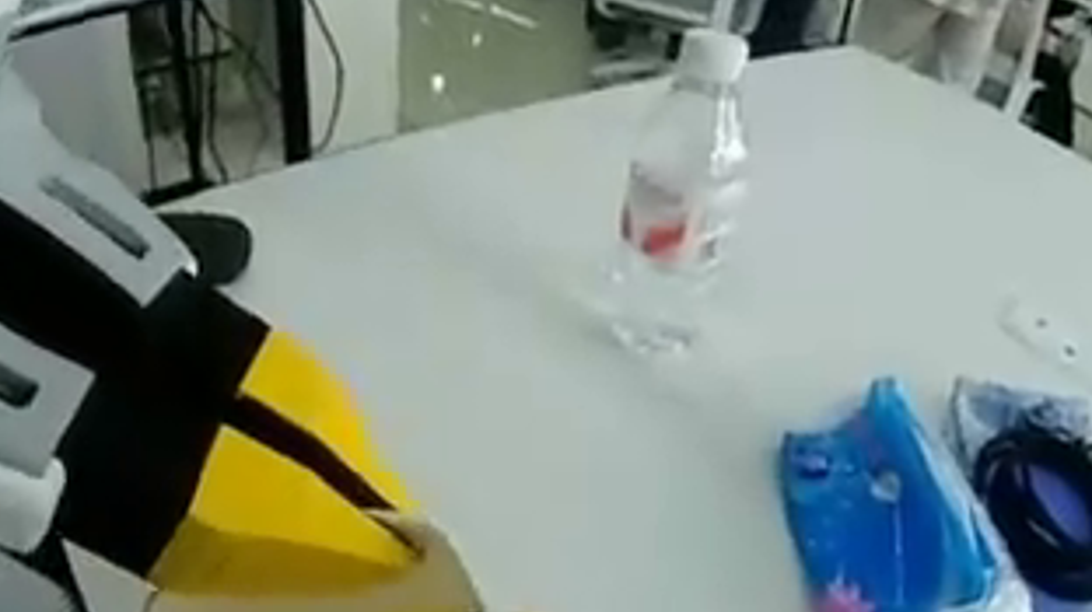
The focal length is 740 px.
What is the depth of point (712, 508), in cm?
31.8
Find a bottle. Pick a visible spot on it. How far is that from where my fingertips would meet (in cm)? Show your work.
Where the fingertips would meet: pixel (548, 599), depth ≈ 12.8 cm
Bottle: pixel (691, 162), depth ≈ 33.5 cm
Ahead = object depth - fingertip depth = 33.5 - 12.8 = 20.7 cm
Right of the fingertips ≈ 8.5 cm
Down from the fingertips ≈ -11.9 cm
Total distance = √(ahead² + right² + down²) = √(20.7² + 8.5² + (-11.9)²) = 25.3 cm
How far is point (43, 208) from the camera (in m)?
0.12
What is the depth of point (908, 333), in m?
0.43
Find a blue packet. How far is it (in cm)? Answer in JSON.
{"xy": [908, 571], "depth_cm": 25.7}
